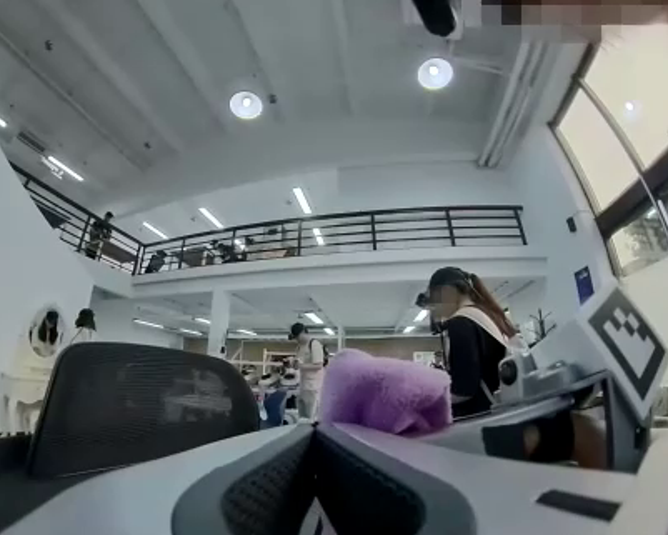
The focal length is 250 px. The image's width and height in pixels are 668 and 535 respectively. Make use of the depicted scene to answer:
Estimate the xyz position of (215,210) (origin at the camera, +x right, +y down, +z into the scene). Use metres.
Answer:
(-3.255, -1.651, 6.586)

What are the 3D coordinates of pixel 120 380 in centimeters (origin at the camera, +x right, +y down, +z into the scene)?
(-26.6, 13.4, 23.0)

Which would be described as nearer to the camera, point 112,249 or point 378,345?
point 112,249

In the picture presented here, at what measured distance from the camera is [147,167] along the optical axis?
210.28 inches

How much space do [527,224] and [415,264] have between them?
87.13 inches

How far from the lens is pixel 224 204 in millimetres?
6349

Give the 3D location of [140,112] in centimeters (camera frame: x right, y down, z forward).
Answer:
(-386.7, -337.2, 404.0)

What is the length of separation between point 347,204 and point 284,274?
6.543 feet

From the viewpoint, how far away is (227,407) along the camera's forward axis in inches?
13.33

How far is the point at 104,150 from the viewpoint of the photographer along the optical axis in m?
4.48

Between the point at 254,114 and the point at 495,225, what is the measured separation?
4.21 m

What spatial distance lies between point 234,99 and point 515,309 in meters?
5.83

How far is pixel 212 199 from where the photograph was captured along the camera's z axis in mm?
6149

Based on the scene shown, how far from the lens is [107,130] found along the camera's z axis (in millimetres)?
4110

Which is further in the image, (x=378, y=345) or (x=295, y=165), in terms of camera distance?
(x=378, y=345)

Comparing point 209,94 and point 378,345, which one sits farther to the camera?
point 378,345

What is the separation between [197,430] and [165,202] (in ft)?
21.43

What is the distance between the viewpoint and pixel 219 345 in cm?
358.2

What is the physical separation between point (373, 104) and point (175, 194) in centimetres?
467.6

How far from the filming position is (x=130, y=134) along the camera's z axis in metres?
4.40

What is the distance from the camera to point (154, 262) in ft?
16.55
